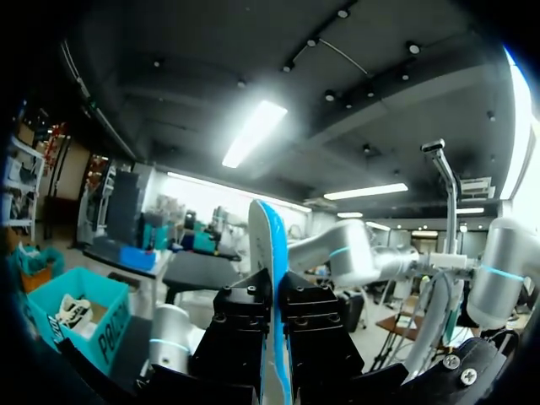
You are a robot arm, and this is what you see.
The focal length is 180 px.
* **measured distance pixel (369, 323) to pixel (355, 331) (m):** 0.44
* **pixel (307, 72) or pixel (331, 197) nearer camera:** pixel (307, 72)
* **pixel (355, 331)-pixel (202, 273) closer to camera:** pixel (202, 273)
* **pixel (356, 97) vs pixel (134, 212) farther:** pixel (356, 97)
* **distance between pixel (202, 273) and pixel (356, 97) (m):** 2.61
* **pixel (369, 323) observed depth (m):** 2.16
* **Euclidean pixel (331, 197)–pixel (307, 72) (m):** 3.36
